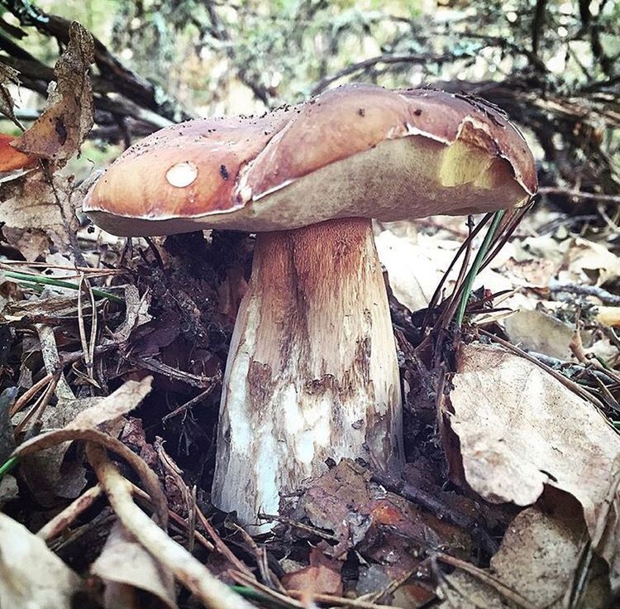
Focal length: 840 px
- Which sits closer to the camera, the brown mushroom cap at (318, 164) or the white stem base at (308, 367), in this frame? Use a full sentence.
- Of the brown mushroom cap at (318, 164) and the white stem base at (308, 367), the one in front from the camera's view is the brown mushroom cap.
- If I'm looking through this camera, how far away is the curled dry leaf at (65, 104)? No need to be exact. Use a full sentence.
- The curled dry leaf at (65, 104) is at a depth of 269 millimetres.
- How far is the surface at (398, 517) from where the picture was taken? No need to be exact. Use a full sentence.
- The depth of the surface at (398, 517) is 235 millimetres.
- Tell me how far into the scene the surface at (225, 521) sits, measured from the camera. No need to be exact. Use a full sentence.
- The surface at (225, 521) is at a depth of 250 millimetres.
- Give the depth of the surface at (288, 244) relative to the camera. No need to be exact. Use a full sentence.
- In camera coordinates, the surface at (288, 244) has a depth of 269 millimetres.
